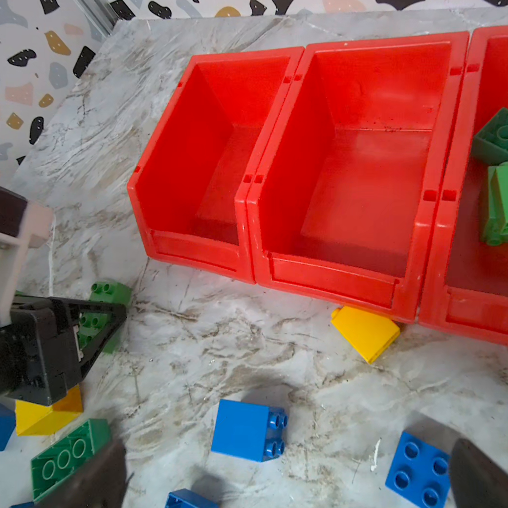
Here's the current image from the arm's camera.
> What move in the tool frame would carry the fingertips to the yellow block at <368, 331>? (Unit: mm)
The TCP reaches the yellow block at <368, 331> after a tool-frame translation of 59 mm to the right, 53 mm down and 126 mm forward.
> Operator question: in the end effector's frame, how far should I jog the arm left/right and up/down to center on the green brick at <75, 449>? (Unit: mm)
The in-plane displacement from the gripper axis to the green brick at <75, 449> amounts to 172 mm to the left and 157 mm down.
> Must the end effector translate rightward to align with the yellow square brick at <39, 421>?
nope
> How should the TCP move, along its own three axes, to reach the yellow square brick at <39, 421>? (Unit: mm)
The fingertips will meet the yellow square brick at <39, 421> after a gripper-frame move of 210 mm to the left, 147 mm down and 136 mm forward.
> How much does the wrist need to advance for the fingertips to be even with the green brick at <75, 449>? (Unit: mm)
Only counting the approach direction, the green brick at <75, 449> is forward of the fingertip plane by 118 mm.
